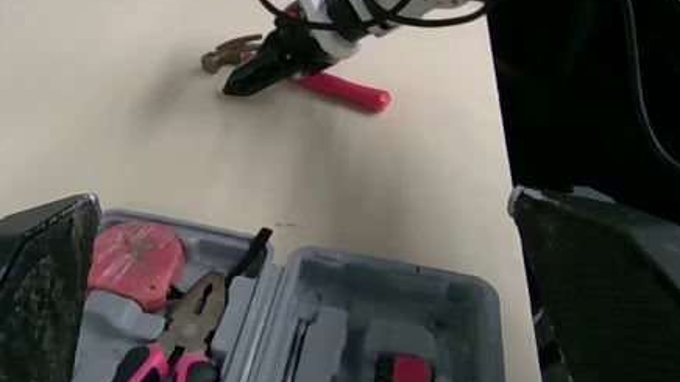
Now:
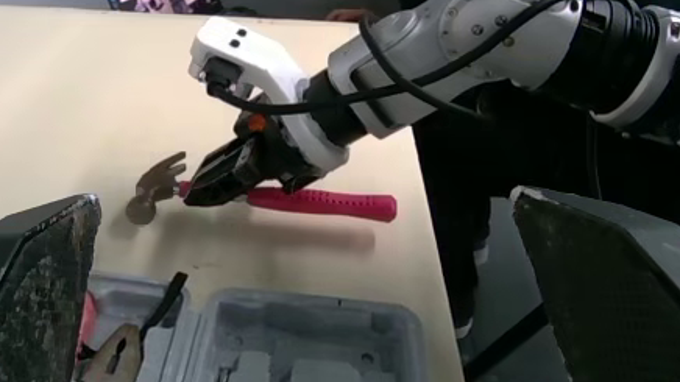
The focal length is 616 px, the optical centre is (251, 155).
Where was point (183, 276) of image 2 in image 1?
[267, 232]
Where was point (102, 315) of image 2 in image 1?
[189, 262]
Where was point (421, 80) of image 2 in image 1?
moved
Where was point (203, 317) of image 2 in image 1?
[285, 271]
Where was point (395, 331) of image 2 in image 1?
[471, 301]
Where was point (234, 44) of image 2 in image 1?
moved
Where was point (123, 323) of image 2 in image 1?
[210, 270]
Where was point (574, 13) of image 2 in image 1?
moved
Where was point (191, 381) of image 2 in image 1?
[271, 328]
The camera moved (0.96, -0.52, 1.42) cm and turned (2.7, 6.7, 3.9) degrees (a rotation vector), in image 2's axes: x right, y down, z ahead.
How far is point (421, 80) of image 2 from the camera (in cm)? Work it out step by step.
Same point in image 1: it moved, so can't triangulate
Estimated depth ≈ 31.8 cm
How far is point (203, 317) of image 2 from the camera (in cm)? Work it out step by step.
Same point in image 1: (285, 271)
Lens distortion: small
With the camera's turn undone = (285, 271) rotated by (-2.7, -6.7, -3.9) degrees = (222, 301)
Disparity in x = 222 − 203 = 19 px
Pixels from centre = 222 − 251 = -29 px
Depth = (focal length × move right − pixels from centre × move ahead) ÷ disparity = (616 × 0.96 − (-29) × 1.42) ÷ 19 = (591.36 − (-41.18)) ÷ 19 = 632.54 ÷ 19 = 33.3 cm
